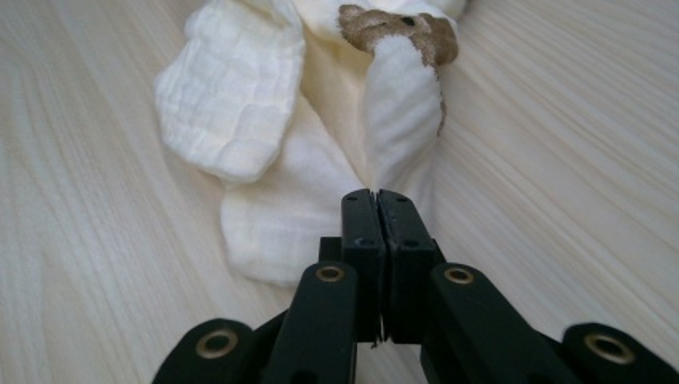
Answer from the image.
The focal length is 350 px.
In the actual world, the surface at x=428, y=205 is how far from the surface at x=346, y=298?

Roughly 68 millimeters in a straight line.

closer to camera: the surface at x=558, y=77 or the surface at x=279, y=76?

I'd say the surface at x=279, y=76.

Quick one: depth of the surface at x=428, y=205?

Depth: 122 millimeters.

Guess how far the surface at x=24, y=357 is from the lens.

About 104 millimeters from the camera.

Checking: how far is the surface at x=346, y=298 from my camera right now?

Approximately 62 millimeters.

